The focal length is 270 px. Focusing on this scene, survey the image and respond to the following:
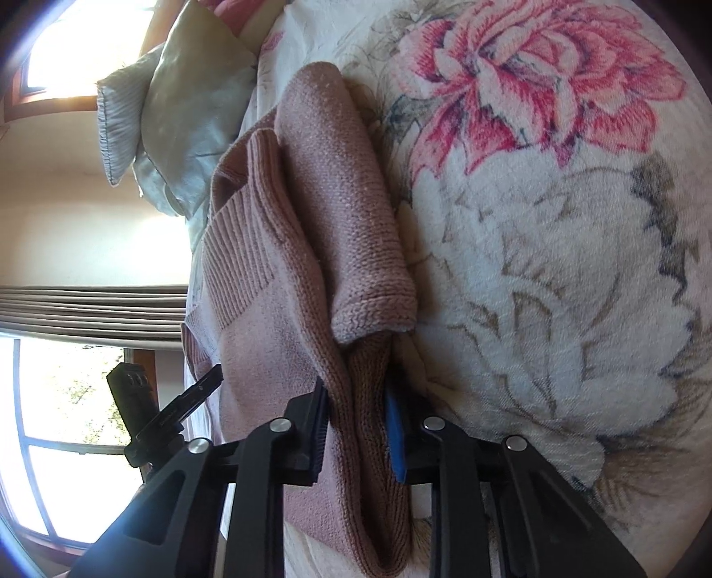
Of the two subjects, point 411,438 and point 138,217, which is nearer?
point 411,438

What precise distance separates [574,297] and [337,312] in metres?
0.07

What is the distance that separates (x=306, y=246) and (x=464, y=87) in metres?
0.09

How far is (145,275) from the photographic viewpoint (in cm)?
123.9

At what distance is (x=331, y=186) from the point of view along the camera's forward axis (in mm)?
99

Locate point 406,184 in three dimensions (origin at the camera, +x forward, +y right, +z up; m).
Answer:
(0.093, 0.019, 0.044)

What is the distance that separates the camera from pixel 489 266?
66 mm

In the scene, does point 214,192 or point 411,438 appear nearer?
point 411,438

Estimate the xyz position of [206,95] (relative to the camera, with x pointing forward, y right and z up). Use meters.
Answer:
(0.370, -0.302, 0.418)

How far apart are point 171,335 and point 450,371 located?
1.50 m

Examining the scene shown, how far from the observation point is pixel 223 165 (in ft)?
0.54

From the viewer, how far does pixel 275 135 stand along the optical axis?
12.8cm

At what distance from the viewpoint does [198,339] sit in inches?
14.75

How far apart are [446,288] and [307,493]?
155 mm

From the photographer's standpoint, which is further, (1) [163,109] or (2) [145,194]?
(2) [145,194]

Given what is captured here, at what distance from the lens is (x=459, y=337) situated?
0.07 metres

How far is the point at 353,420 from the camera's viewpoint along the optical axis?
10.1cm
